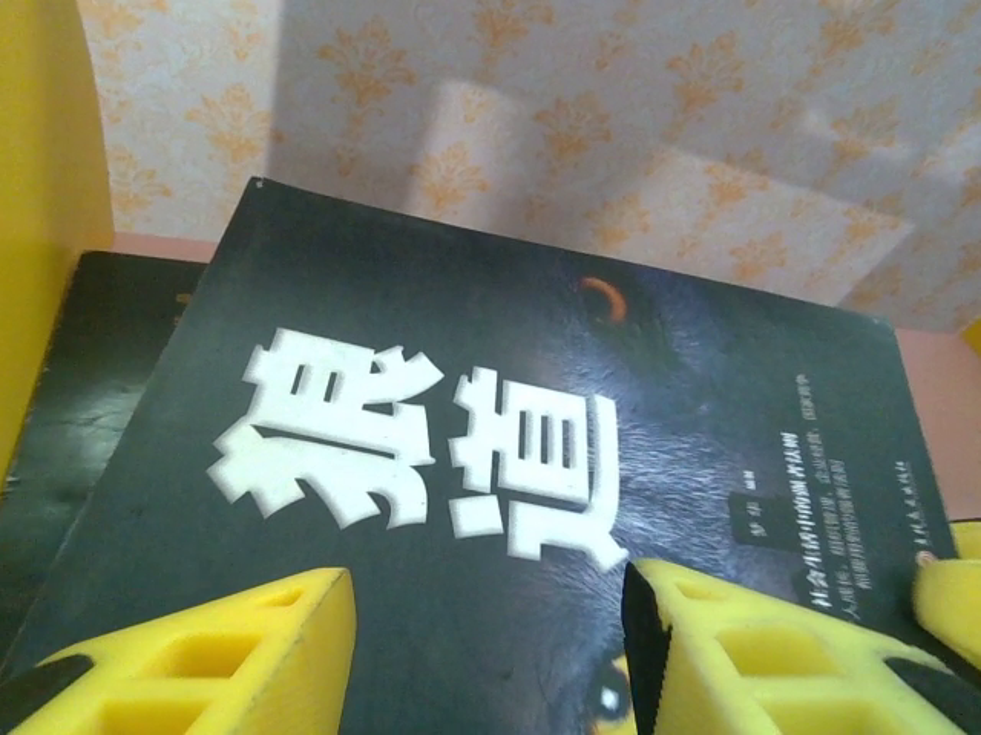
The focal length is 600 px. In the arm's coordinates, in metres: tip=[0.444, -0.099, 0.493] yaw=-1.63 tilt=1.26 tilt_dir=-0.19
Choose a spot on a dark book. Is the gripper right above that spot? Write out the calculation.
Dark book: pixel (471, 420)
Spot straight below the gripper: (432, 655)
Offset right in the picture: about 0.003 m
Offset up in the picture: about 0.051 m
Picture right, in the arm's axes = (cos(yaw), sin(yaw)) = (cos(-1.63), sin(-1.63)) = (-0.059, -0.998)
Picture up, in the arm's axes = (-sin(yaw), cos(yaw)) = (0.998, -0.059)
Move = offset right * picture right + offset up * picture up = 0.003 * (-0.059, -0.998) + 0.051 * (0.998, -0.059) = (0.051, -0.006) m
Target = tip + move = (0.444, -0.099) + (0.051, -0.006) = (0.495, -0.105) m
Distance to move = sqrt(0.051^2 + (-0.006)^2) = 0.051 m
Lined up (within 0.02 m)? 0.051 >= 0.02, so no
